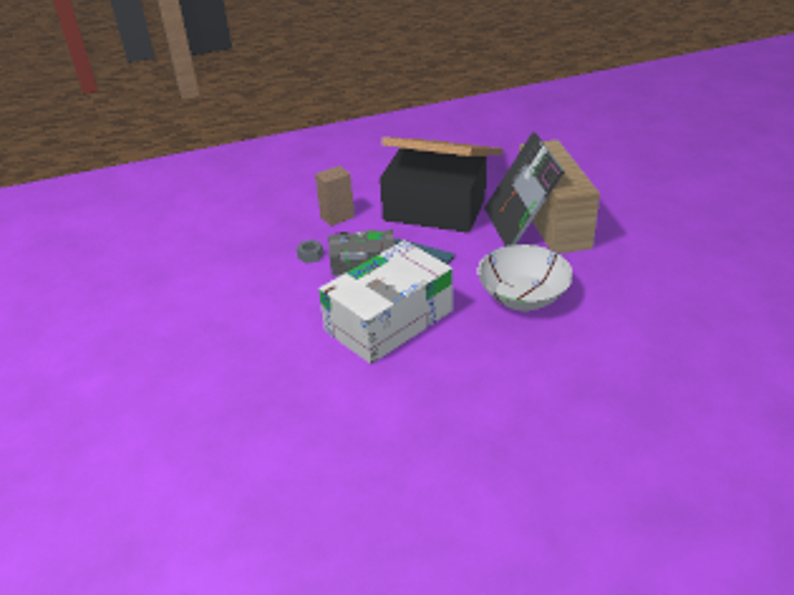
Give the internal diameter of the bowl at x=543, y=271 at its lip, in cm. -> ~9.5 centimetres
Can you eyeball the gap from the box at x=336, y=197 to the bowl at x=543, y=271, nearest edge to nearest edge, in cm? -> ~19.7 centimetres
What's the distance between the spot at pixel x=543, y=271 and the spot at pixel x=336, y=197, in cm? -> ~26.0 centimetres
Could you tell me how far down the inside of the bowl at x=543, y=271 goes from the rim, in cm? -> ~2.7 centimetres
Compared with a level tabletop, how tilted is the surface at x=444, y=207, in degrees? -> ~90°
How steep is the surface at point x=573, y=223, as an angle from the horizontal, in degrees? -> ~90°
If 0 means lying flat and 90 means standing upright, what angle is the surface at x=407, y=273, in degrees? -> ~1°
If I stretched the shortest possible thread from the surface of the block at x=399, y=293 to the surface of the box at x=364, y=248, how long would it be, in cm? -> ~2.4 centimetres
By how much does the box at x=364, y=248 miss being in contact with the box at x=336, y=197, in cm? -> ~6.0 centimetres
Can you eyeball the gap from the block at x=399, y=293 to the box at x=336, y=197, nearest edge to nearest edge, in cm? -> ~14.4 centimetres
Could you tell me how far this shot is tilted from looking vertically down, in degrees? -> ~52°
